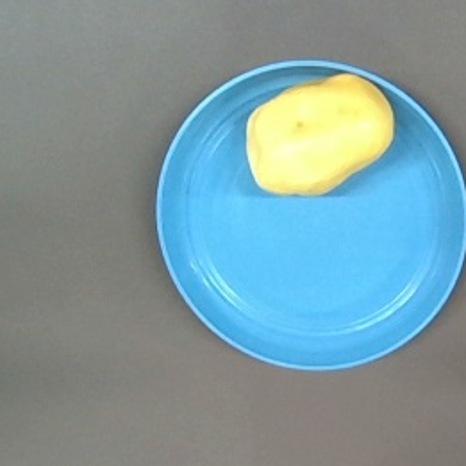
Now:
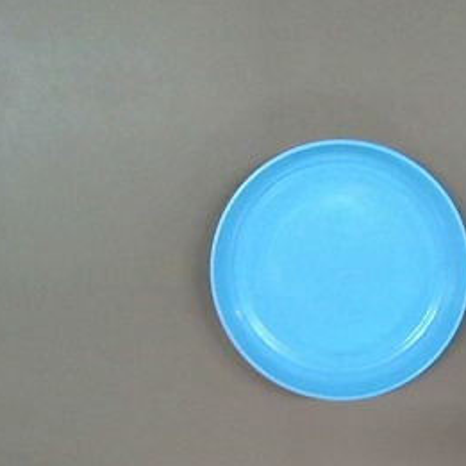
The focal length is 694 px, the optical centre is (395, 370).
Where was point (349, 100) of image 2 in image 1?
[330, 8]
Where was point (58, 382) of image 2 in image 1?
out of view
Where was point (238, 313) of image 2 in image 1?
[193, 265]
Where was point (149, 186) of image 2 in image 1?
[88, 105]
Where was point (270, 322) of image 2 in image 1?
[231, 274]
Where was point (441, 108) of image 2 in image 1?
[445, 23]
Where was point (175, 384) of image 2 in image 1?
[125, 337]
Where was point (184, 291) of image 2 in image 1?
[133, 233]
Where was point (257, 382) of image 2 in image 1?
[217, 340]
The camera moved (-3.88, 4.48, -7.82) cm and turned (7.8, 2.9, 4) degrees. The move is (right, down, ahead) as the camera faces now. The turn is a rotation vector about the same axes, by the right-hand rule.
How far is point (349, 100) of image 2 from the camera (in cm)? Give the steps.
Match in image 1: (330, 8)
Lens distortion: small
With the camera's turn undone = (330, 8) rotated by (-7.8, -2.9, -4) degrees = (278, 125)
Shift in x = 278 - 349 = -71 px
Pixels from centre = 278 - 395 = -117 px
Depth = (focal length * move right - pixels from centre * move ahead) / shift = (694 * (-3.88) - (-117) * (-7.82)) / (-71) = (-2692.72 - 914.94) / (-71) = -3607.66 / (-71) = 50.8 cm
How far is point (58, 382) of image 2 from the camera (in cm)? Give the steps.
Match in image 1: out of view, so can't triangulate
Depth: about 54.8 cm
